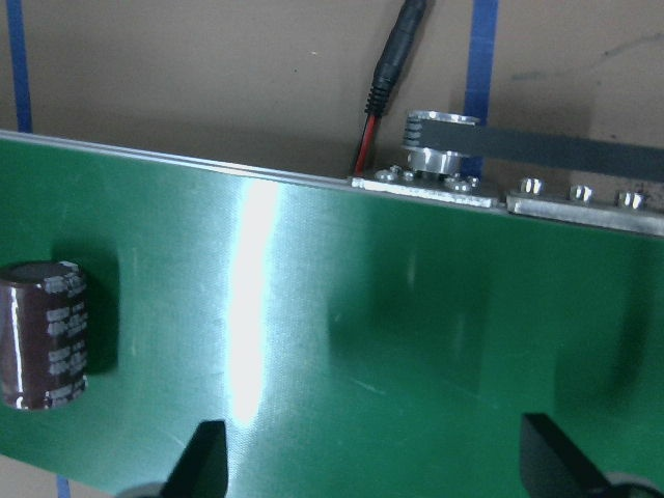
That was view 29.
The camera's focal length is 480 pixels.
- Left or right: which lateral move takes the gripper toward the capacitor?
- Left.
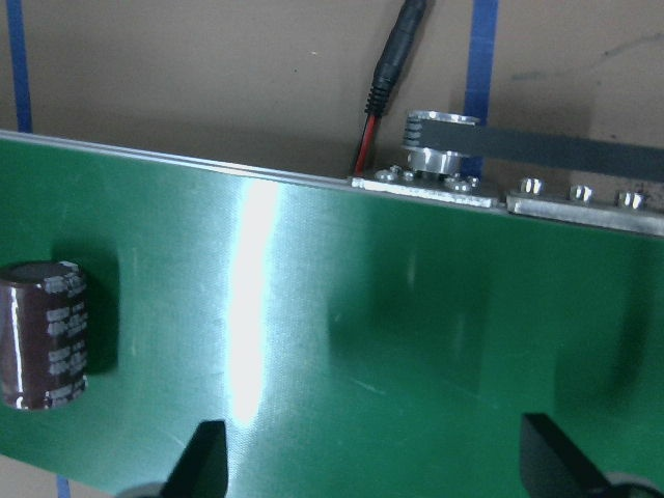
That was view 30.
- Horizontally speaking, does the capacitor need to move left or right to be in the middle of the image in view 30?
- Right.
